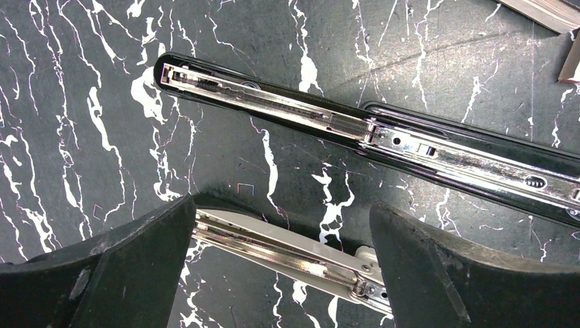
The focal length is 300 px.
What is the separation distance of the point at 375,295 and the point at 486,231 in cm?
8.2

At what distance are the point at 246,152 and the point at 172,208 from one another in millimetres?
98

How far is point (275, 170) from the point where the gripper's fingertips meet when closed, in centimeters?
6.7

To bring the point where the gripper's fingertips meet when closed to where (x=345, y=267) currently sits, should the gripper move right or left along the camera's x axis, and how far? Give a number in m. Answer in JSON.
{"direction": "right", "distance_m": 0.042}

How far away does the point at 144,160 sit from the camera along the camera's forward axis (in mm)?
241

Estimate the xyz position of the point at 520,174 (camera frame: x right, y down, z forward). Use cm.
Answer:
(14.2, 0.5, 17.5)

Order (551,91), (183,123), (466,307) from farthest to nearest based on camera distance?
(183,123) → (551,91) → (466,307)

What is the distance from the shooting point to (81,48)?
0.232 meters

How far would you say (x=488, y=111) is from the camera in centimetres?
17.2

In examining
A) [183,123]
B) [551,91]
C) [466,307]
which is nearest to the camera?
[466,307]

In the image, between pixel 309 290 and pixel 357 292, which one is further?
pixel 309 290

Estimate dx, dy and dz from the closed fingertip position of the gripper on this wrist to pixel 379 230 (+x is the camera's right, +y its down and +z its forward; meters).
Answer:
(0.045, 0.011, -0.016)

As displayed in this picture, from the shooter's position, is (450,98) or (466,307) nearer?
(466,307)

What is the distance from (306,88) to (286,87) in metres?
0.013

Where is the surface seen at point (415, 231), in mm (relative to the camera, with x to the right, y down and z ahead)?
(43, 21, 97)

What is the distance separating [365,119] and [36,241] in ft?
1.114

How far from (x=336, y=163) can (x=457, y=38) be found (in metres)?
0.102

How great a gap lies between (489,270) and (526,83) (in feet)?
0.509

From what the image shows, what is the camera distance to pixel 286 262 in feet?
0.664

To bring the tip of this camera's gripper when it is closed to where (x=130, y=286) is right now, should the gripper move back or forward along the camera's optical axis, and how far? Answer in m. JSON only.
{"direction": "back", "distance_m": 0.060}

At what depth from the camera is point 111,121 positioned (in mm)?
241

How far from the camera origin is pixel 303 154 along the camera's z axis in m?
0.206

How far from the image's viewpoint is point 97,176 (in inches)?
10.14

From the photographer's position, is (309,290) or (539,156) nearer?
(539,156)

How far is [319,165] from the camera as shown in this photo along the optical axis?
20.5 centimetres

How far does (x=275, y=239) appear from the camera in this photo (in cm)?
20.2

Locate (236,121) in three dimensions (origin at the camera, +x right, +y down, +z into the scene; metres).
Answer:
(-0.034, -0.033, 0.213)
